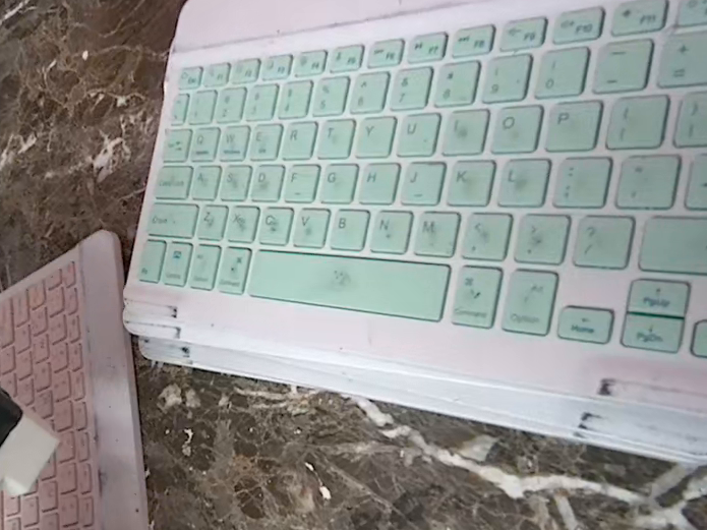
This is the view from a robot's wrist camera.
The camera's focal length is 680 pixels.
Of the mint-green keypad near column 468, row 159 and point column 675, row 364, which lies nearer to the camera? -> point column 675, row 364
Now determine: point column 506, row 377 or point column 436, row 518, which is farther from the camera? -> point column 436, row 518
Let me know the depth of point column 227, row 145. -> 30.0 cm
What depth does the camera see point column 402, row 205 at? -> 25.7 cm
At what distance from the camera does point column 524, row 45 appear? -> 24.9 cm
Camera distance of point column 434, row 483? -> 27.2 cm
